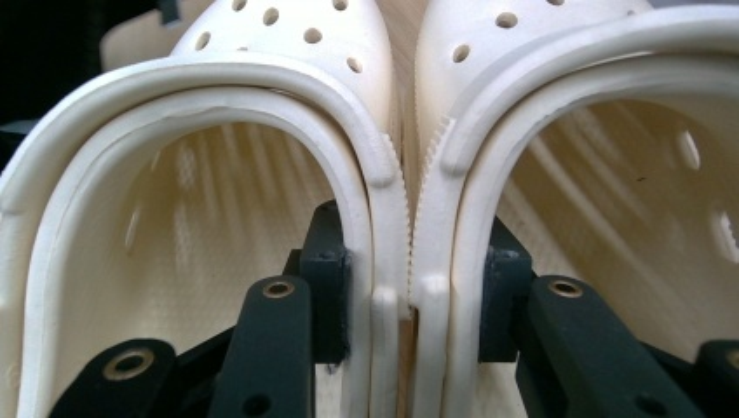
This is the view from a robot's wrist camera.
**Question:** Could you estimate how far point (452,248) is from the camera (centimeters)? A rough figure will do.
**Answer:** 8

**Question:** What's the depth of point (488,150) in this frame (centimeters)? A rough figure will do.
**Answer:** 7

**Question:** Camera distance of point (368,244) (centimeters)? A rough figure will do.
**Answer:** 8

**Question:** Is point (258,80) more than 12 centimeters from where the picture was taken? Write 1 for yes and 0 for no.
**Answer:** 0

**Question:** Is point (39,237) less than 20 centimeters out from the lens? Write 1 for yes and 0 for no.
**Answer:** 1

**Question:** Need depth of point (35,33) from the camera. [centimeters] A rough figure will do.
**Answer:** 39

